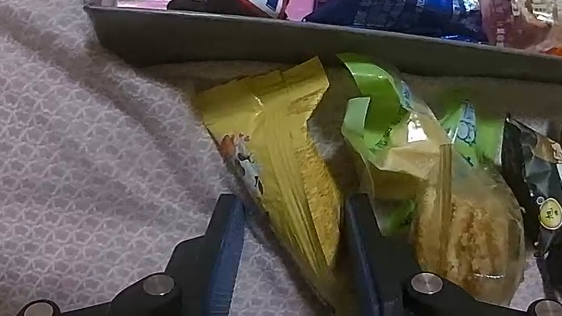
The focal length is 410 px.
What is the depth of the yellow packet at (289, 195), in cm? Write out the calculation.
Actual size ≈ 6.2 cm
Edge pixels: (257, 76), (315, 287)
Size in pixels = √((315 - 257)² + (287 - 76)²) = 219 px
Distance = focal length · actual size / size in pixels = 410 · 6.2 / 219 = 11.6 cm
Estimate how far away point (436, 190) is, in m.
0.107
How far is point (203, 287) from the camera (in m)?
0.076
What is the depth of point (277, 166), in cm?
10.3
